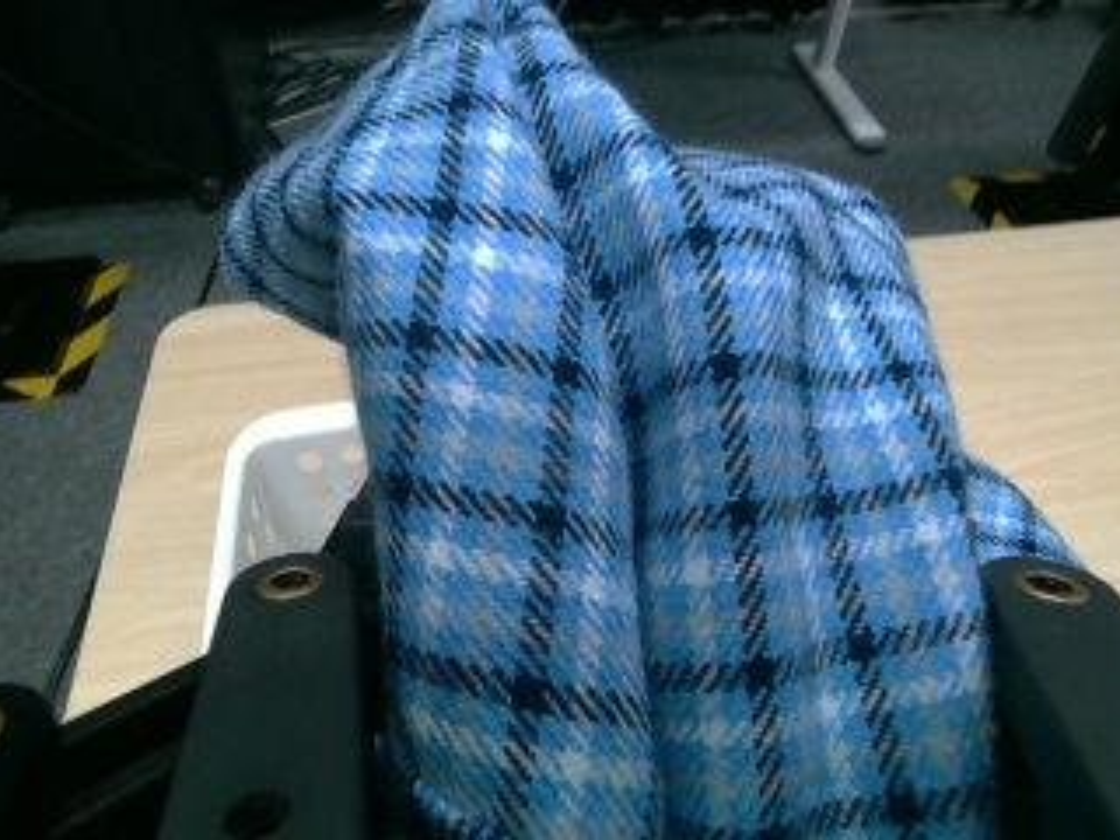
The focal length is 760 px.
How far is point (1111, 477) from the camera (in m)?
0.333
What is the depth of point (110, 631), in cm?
27.8
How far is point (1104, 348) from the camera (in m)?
0.390
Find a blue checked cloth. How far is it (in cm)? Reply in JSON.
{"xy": [642, 456], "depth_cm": 5.9}
